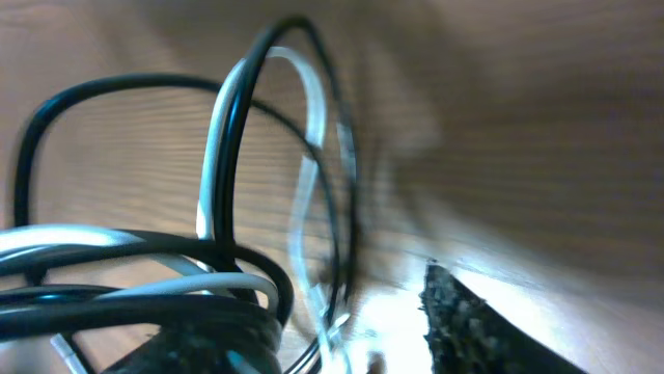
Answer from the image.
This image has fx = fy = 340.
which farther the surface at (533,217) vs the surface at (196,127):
the surface at (196,127)
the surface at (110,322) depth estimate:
6.4 cm
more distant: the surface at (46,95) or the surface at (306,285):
the surface at (46,95)
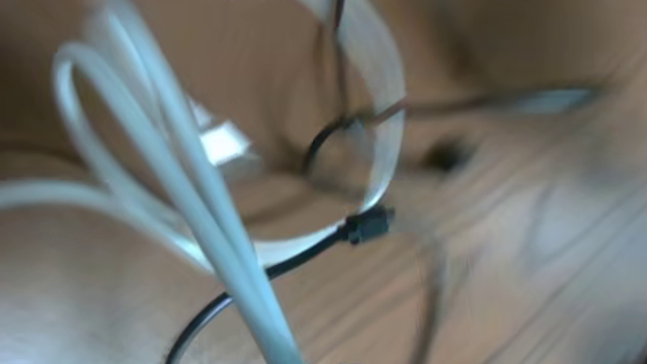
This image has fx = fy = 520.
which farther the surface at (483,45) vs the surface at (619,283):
the surface at (619,283)
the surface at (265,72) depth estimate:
19.8 cm
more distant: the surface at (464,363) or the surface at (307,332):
the surface at (464,363)
